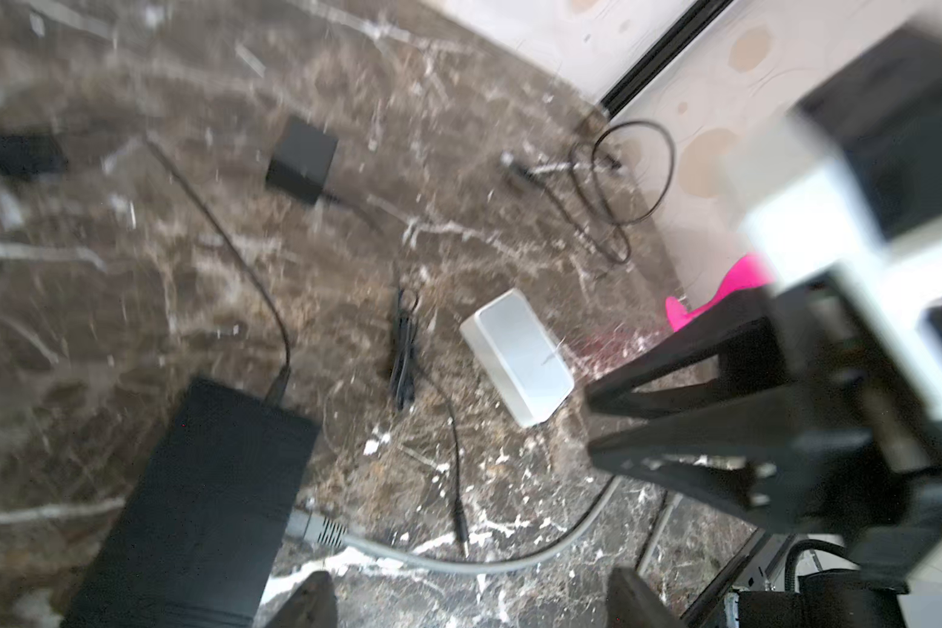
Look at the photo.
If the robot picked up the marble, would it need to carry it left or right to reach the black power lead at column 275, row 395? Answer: right
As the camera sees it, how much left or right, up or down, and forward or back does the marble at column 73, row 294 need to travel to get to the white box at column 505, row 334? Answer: 22.8 cm to the right, 1.0 cm down, 14.4 cm forward
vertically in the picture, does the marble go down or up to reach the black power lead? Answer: down
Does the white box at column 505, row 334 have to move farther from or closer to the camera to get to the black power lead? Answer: closer
